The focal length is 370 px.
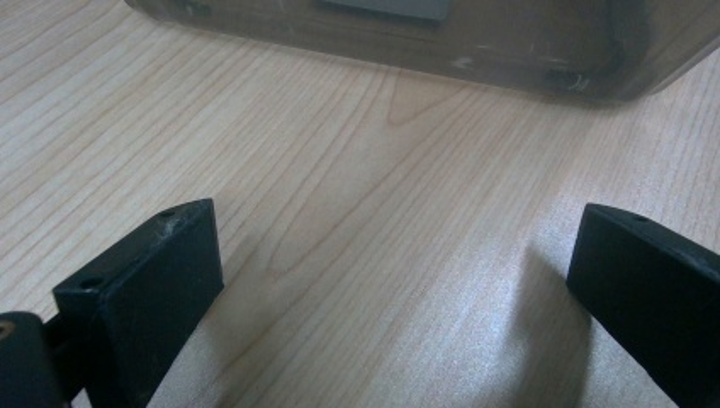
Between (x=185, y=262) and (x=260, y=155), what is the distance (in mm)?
49

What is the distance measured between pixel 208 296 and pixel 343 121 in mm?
66

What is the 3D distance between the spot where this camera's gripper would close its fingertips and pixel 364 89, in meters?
0.048

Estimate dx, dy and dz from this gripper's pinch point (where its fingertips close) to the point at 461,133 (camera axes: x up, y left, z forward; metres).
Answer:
(0.030, -0.022, 0.004)

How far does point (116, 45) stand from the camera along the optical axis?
0.133 meters

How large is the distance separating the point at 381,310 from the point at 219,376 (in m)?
0.042

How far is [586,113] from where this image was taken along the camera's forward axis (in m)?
0.121

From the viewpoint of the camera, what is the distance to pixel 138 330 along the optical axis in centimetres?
6.0

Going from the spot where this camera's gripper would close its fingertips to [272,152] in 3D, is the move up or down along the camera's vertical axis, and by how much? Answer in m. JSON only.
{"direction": "up", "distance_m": 0.024}

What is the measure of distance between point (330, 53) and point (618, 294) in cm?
11.2

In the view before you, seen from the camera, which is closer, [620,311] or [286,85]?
[620,311]

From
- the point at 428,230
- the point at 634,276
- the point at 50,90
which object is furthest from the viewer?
the point at 50,90

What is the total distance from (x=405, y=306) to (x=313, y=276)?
0.025 metres

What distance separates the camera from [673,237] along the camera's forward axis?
0.221ft

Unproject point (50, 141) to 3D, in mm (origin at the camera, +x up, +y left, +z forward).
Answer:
(20, 97, 115)

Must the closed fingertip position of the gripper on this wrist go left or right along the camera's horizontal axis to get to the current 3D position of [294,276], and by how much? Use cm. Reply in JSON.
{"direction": "left", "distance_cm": 2.7}

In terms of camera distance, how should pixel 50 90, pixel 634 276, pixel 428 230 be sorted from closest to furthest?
pixel 634 276, pixel 428 230, pixel 50 90

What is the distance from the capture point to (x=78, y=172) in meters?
0.110

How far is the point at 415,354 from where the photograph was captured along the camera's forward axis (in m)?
0.090

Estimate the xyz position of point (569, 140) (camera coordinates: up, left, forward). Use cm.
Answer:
(2.0, -6.7, 11.7)

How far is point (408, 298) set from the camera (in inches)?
3.75

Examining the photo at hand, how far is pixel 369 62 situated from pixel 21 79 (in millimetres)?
120

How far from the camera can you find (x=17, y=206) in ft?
0.346

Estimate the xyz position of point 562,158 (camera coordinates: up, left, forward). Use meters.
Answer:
(0.014, -0.063, 0.114)

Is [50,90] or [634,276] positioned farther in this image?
[50,90]

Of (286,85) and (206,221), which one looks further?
(286,85)

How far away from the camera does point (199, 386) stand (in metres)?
0.086
